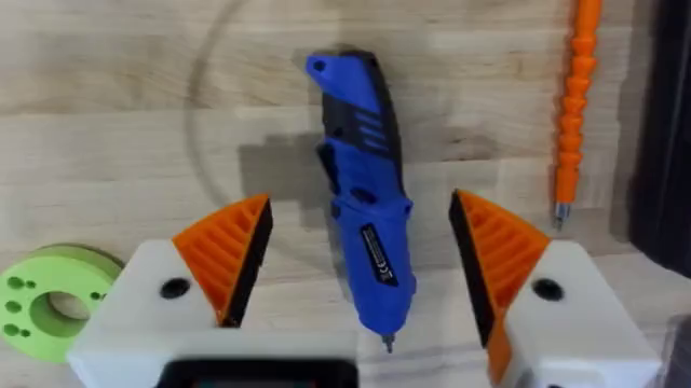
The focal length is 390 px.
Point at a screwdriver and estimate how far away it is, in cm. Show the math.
Location: (358, 151)
Endpoints: (340, 52), (395, 333)
Apparent span = sqrt((395 - 340)^2 + (333 - 52)^2) = 286 px
Real span: about 19.5 cm
Distance = focal length * real span / apparent span = 390 * 19.5 / 286 = 26.6 cm
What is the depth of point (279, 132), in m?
0.27
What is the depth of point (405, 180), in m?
0.29
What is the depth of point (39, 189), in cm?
26.3
